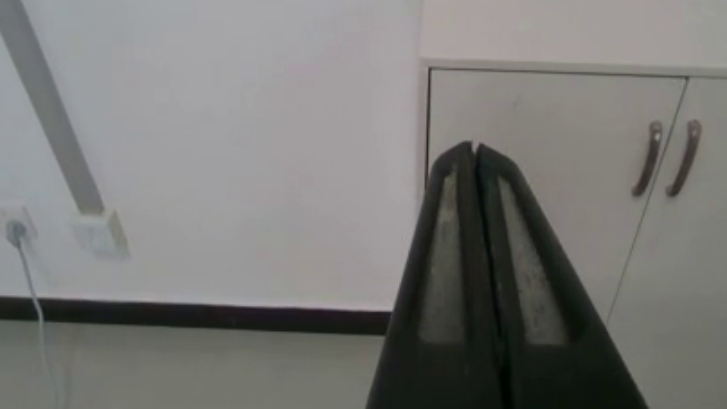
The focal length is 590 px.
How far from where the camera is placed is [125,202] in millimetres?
970

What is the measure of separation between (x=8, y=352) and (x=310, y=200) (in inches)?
26.01

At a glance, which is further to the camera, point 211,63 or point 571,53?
point 211,63

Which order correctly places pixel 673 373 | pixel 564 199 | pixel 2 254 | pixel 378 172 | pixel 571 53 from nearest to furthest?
pixel 571 53, pixel 564 199, pixel 673 373, pixel 378 172, pixel 2 254

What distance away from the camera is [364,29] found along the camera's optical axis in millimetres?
740

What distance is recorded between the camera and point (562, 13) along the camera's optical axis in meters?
0.55

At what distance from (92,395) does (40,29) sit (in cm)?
62.9

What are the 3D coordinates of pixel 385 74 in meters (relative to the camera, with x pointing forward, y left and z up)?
(0.777, -0.031, 0.171)

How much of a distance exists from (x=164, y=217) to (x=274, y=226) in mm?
175

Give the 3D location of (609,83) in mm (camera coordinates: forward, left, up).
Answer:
(478, -208, 102)

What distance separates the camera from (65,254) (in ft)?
3.50

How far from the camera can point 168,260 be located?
105.0 centimetres

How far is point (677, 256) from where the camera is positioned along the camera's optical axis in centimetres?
60.2

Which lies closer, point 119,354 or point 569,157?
point 569,157

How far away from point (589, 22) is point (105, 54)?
0.61 metres

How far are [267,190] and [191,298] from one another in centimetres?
31.0

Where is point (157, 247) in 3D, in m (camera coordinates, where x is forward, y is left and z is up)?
(1.032, 0.342, -0.072)

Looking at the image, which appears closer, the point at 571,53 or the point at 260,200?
the point at 571,53

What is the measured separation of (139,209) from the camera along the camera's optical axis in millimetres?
979

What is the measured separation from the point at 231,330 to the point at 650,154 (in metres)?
0.86

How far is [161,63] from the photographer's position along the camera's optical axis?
80.3cm

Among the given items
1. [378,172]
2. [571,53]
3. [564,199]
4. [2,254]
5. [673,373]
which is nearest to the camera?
[571,53]

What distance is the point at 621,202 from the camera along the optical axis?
0.56 m
